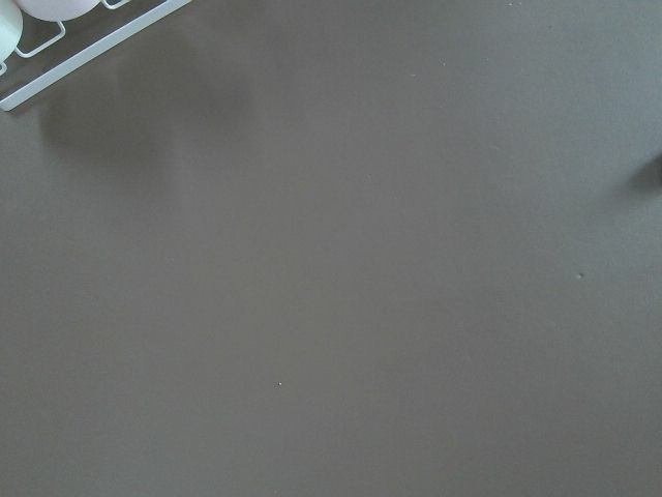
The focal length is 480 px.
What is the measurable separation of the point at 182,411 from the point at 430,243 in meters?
0.253

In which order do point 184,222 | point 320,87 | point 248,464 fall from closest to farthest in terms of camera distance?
point 248,464 < point 184,222 < point 320,87

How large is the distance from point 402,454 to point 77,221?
339 mm

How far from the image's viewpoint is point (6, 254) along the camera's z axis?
16.00 inches

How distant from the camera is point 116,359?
15.65 inches

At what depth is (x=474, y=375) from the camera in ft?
1.347

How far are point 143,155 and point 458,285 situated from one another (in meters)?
0.301

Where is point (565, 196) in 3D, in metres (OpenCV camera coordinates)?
(0.214, -0.051, 0.441)

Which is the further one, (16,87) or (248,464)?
(16,87)

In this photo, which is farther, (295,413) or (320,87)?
(320,87)

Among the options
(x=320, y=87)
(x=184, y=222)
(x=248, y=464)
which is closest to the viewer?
(x=248, y=464)

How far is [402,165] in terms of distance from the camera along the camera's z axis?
43.8 cm

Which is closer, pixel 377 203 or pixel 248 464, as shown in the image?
pixel 248 464

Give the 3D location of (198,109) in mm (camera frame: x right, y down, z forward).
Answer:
(-121, -129, 436)

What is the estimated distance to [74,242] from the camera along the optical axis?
411mm

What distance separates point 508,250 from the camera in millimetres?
430

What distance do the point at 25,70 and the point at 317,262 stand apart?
31.2 cm

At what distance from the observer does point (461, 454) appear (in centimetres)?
40.0

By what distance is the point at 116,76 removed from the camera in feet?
1.435

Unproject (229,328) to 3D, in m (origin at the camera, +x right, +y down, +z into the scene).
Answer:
(-0.086, 0.065, 0.406)

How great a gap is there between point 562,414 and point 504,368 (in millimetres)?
62

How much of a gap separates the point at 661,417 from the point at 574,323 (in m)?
0.108

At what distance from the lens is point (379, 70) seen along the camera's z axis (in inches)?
17.78
